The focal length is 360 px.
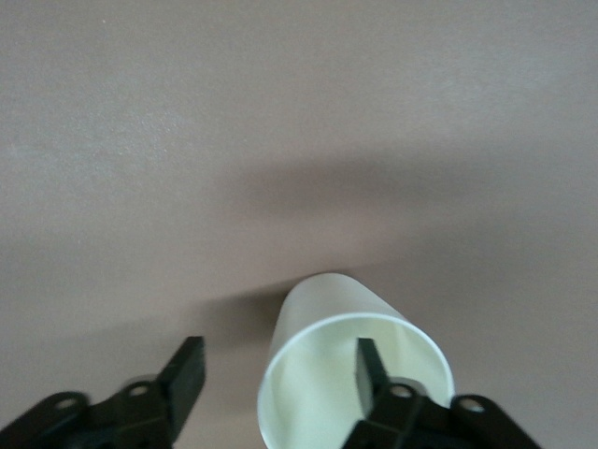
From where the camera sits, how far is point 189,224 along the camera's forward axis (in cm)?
20.3

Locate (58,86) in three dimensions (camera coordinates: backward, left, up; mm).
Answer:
(-184, 125, 73)

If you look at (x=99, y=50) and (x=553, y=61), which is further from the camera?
(x=553, y=61)

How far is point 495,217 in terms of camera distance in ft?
0.730

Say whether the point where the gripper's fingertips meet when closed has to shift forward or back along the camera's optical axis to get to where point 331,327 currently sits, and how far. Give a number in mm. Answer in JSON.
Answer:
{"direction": "forward", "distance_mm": 56}

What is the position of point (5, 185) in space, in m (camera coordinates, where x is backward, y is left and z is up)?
(-0.189, 0.156, 0.023)

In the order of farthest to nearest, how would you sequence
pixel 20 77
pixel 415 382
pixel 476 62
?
1. pixel 476 62
2. pixel 20 77
3. pixel 415 382

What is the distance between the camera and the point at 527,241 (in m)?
0.228

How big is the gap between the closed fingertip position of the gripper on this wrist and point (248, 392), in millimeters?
75

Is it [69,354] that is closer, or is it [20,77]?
[20,77]

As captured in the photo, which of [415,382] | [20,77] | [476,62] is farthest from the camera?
[476,62]

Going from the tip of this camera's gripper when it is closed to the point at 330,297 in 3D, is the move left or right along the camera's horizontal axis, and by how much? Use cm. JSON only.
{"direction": "right", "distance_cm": 2.3}

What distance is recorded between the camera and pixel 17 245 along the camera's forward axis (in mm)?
194

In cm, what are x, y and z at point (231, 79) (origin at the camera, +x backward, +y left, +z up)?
(-19.2, 3.8, 8.0)

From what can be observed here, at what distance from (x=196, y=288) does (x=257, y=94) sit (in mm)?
114

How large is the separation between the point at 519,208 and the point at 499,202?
0.048 feet

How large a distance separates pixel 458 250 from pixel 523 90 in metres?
0.101

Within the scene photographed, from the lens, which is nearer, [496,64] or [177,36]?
[177,36]

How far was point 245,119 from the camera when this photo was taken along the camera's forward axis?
196 millimetres

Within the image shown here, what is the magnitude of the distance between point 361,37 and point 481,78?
0.243ft

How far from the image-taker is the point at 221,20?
187 mm

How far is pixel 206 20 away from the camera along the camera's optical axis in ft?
0.610

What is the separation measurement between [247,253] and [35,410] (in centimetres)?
12.1

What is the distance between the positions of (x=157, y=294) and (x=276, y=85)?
0.135 meters

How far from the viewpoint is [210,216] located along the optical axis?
203 mm

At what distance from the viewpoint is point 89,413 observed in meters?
0.109

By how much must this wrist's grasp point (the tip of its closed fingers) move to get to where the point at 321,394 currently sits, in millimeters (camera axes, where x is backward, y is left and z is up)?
(-28, -21, -26)
